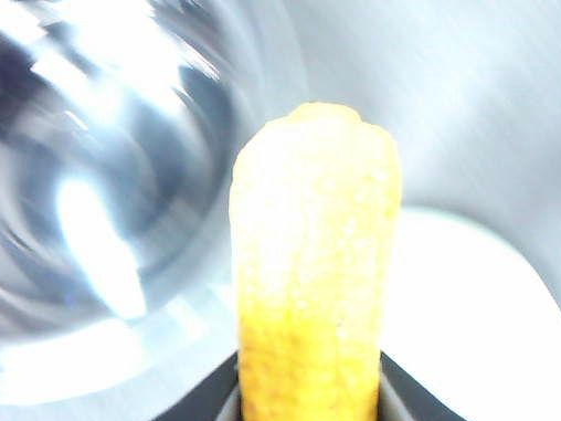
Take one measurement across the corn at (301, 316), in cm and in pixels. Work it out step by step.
True span: about 3.0 cm
Edge pixels: (237, 316), (381, 316)
Apparent span = 381 - 237 = 144 px
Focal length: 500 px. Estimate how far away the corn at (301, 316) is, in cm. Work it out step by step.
Depth = focal length * true span / apparent span = 500 * 3.0 / 144 = 10.4 cm
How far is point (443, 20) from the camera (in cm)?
35.3
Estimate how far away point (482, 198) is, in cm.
34.9
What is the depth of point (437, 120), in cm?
35.0
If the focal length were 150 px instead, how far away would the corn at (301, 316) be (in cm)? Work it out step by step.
Depth = focal length * true span / apparent span = 150 * 3.0 / 144 = 3.1 cm
